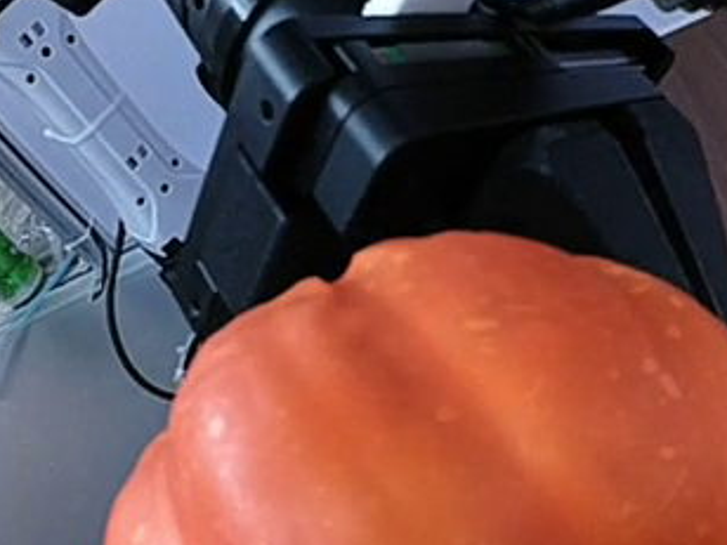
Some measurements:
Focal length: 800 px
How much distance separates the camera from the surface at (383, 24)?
0.114 m

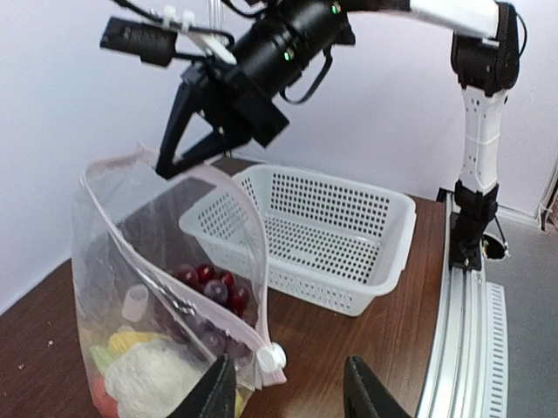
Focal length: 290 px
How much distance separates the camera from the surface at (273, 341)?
0.388 m

